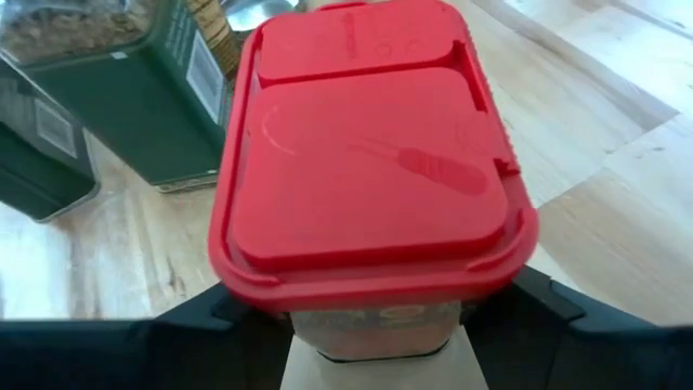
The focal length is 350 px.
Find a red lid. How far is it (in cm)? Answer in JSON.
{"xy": [368, 168], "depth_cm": 5.7}
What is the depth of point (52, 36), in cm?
9.4
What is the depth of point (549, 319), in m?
0.06
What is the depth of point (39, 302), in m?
0.14
